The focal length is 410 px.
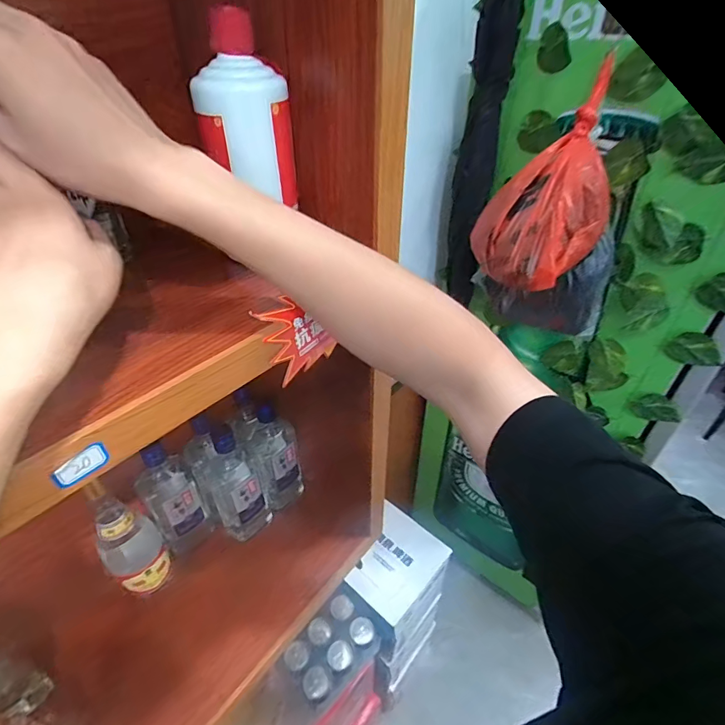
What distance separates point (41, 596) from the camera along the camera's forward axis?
57.3 centimetres

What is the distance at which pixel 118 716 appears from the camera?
532 millimetres

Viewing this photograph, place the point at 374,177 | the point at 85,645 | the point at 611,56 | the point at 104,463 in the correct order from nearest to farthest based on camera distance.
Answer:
1. the point at 104,463
2. the point at 374,177
3. the point at 85,645
4. the point at 611,56

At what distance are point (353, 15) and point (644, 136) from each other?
0.56 m

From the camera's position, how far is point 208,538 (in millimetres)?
685

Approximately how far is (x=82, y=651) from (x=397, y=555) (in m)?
0.66

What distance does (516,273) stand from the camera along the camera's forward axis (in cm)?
65.9

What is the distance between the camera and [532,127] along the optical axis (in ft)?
2.38

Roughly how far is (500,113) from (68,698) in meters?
1.12

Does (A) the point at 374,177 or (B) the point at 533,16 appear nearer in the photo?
(A) the point at 374,177

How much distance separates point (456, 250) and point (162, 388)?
0.79 meters

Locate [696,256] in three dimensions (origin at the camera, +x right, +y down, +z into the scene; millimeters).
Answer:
(561, -178, 693)

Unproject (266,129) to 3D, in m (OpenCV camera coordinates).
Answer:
(-0.077, -0.187, 0.332)

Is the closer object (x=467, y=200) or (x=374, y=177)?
(x=374, y=177)

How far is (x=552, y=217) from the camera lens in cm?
63.8

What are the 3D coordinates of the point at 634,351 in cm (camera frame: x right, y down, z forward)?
(51.1, -2.1, 77.5)

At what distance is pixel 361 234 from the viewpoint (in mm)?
382

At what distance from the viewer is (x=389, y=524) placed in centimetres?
107.2

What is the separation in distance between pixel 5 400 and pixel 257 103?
0.886 ft

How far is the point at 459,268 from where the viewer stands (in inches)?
37.44

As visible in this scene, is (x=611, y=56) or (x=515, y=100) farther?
(x=515, y=100)

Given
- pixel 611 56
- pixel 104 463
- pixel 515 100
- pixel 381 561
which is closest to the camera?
pixel 104 463

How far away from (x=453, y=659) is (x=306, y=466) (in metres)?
1.16
